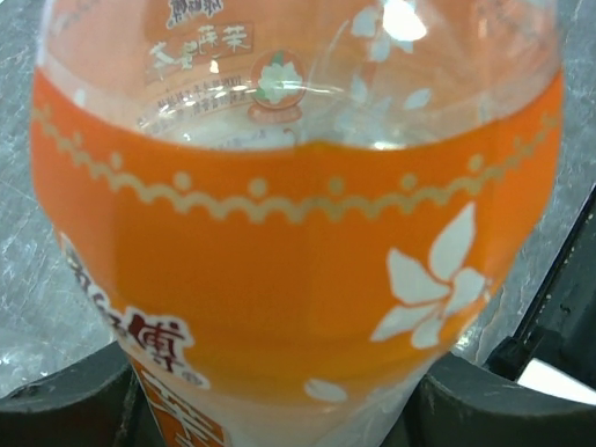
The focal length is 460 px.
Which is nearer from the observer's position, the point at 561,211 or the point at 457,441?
the point at 457,441

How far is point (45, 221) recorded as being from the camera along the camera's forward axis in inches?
17.09

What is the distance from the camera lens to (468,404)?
6.4 cm

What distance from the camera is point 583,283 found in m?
0.345

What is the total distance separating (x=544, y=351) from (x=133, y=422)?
202mm

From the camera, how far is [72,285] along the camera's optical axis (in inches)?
15.83

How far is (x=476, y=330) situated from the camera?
0.341 metres

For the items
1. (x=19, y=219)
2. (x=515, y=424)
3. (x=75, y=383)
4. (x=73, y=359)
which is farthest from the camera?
(x=19, y=219)

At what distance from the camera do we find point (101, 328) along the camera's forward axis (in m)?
0.381

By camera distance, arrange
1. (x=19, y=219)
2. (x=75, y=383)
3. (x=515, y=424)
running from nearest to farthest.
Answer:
(x=515, y=424)
(x=75, y=383)
(x=19, y=219)

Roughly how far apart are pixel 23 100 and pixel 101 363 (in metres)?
0.529

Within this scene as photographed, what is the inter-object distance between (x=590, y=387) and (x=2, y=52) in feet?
2.161

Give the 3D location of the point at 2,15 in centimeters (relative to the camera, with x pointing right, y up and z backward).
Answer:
(-37.7, 26.5, -57.1)

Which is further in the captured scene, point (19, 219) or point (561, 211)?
point (19, 219)

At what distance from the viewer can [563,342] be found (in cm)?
21.7

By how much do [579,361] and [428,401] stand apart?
0.534ft

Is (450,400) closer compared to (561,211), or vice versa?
(450,400)

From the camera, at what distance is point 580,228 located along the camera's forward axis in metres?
0.364

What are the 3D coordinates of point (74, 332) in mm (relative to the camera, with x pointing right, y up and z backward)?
(-195, -95, -383)

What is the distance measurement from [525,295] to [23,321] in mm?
425

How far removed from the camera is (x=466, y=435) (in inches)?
2.50

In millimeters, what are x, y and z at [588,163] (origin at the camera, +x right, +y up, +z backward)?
(241, 49, -385)

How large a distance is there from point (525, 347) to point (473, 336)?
109 millimetres
